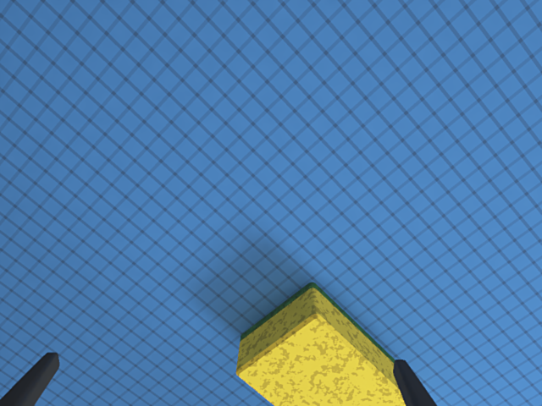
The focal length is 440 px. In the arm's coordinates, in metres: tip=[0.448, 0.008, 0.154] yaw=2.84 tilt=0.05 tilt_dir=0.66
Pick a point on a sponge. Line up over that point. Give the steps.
Sponge: at (316, 356)
Spot straight below the gripper: (252, 205)
Error right in the picture ≈ 0.042 m
Error up in the picture ≈ -0.081 m
Picture right, in the arm's axes = (cos(yaw), sin(yaw)) = (cos(2.84), sin(2.84)) = (-0.955, 0.297)
Picture up, in the arm's axes = (-sin(yaw), cos(yaw)) = (-0.297, -0.955)
Move = error right · picture right + error up · picture up = 0.042 · (-0.955, 0.297) + (-0.081) · (-0.297, -0.955) = (-0.016, 0.090) m
Goal = tip + move = (0.448, 0.008) + (-0.016, 0.090) = (0.432, 0.098) m
Distance to move = √((-0.016)² + 0.090²) = 0.091 m
Lined up before the move (within 0.02 m)? 0.091 ≥ 0.02, so no
